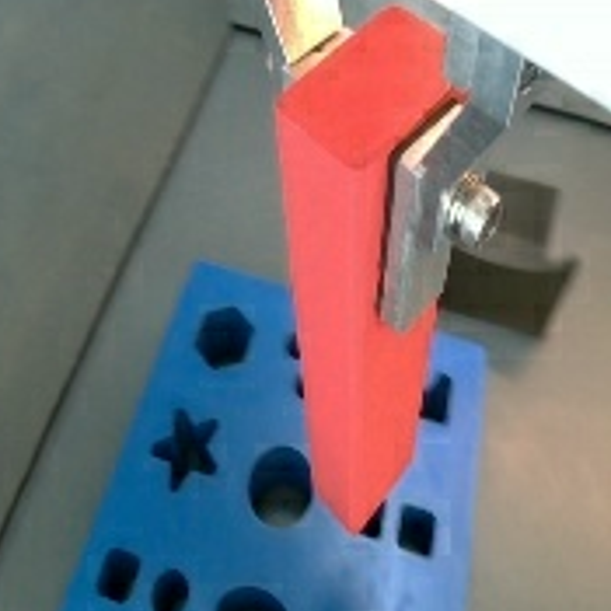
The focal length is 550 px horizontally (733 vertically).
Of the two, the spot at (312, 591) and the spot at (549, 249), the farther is the spot at (549, 249).
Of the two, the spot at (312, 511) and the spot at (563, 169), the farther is the spot at (563, 169).
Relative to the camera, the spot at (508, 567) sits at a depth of 37 cm.
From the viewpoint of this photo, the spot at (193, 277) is 42 cm away.
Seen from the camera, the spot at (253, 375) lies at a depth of 38 cm.
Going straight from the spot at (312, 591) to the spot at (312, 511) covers 4 cm.
